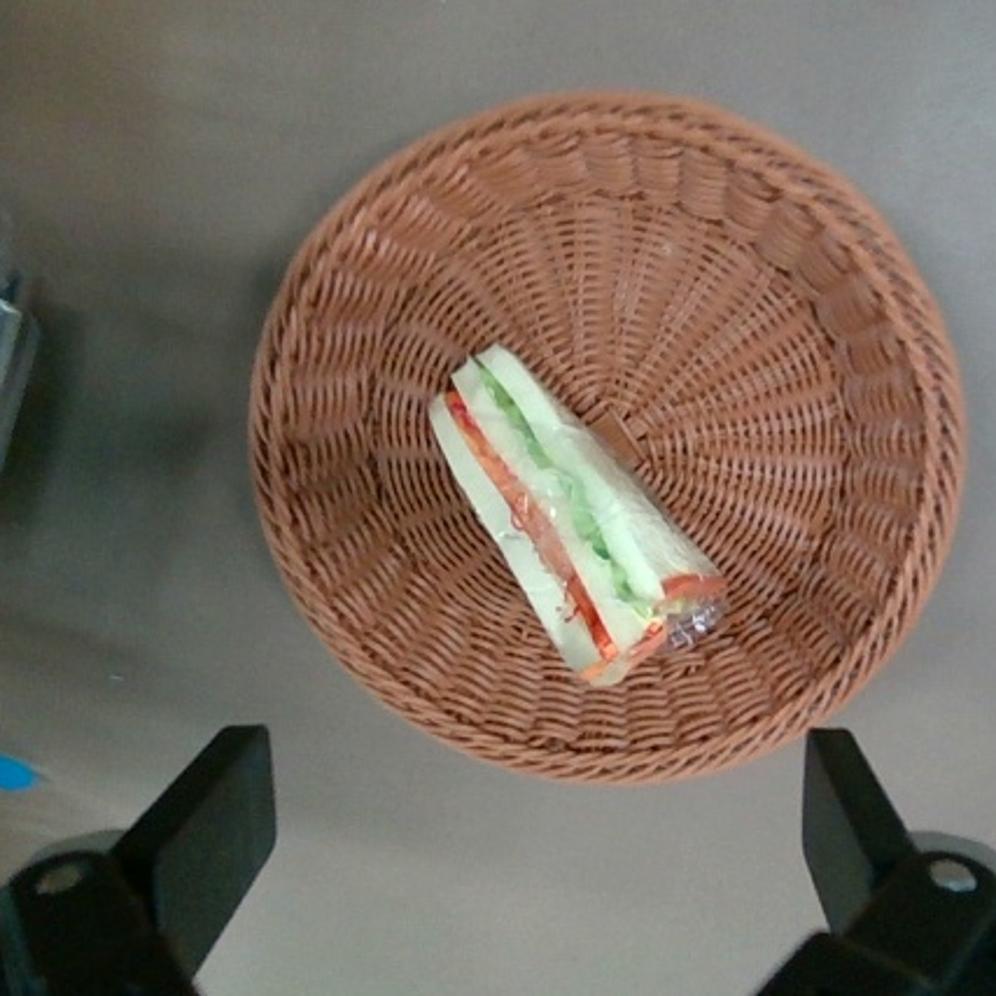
Input: Lining up with the basket at [843, 348] — what's the left/right and up/down move for the gripper? In inches, please. Answer in a sentence.
Output: To point right at the basket at [843, 348], I need to shift 4.4 inches to the right and 2.3 inches up.
Input: depth of the basket at [843, 348]
In inches, please. Answer in a sentence.
Output: The basket at [843, 348] appears at a camera distance of 15.2 inches.
